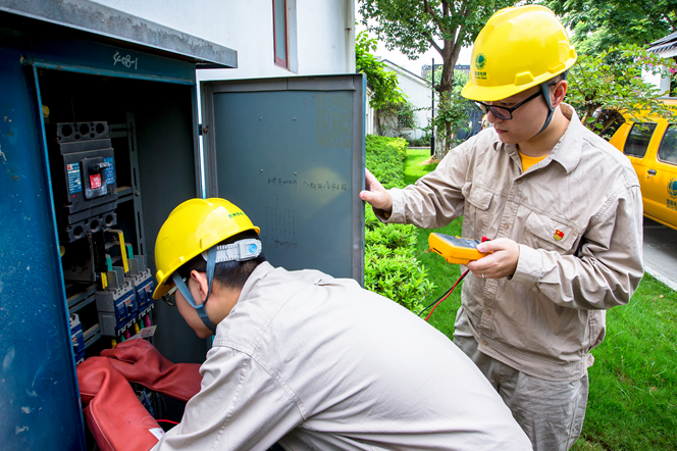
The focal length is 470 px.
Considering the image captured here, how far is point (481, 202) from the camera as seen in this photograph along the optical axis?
7.54ft

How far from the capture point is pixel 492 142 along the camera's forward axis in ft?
7.71

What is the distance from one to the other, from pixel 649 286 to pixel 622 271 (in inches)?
181

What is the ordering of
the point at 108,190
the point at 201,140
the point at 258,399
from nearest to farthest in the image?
1. the point at 258,399
2. the point at 108,190
3. the point at 201,140

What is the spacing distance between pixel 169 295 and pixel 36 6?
4.06 feet

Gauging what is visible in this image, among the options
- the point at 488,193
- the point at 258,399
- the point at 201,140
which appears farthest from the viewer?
the point at 201,140

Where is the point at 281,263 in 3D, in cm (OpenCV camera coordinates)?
(-30, 20, 249)

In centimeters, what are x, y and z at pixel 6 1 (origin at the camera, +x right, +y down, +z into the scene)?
(-71, -48, 105)

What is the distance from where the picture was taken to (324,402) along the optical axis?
142 centimetres

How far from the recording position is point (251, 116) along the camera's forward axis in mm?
2371

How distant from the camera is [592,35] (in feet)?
77.4

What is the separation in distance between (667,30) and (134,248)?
83.8 ft

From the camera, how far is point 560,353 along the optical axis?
6.57 ft

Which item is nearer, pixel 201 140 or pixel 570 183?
pixel 570 183

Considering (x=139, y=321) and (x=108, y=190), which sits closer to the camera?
(x=108, y=190)

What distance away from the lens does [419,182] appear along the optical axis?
2.57m

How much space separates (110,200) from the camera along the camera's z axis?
1.95m

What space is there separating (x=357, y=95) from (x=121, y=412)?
1561mm

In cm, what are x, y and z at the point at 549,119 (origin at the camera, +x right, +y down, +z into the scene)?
(89, -45, 199)

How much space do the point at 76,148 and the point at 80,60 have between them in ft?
1.20

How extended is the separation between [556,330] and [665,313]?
12.6ft

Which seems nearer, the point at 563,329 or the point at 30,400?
the point at 30,400

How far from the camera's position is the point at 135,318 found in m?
2.27
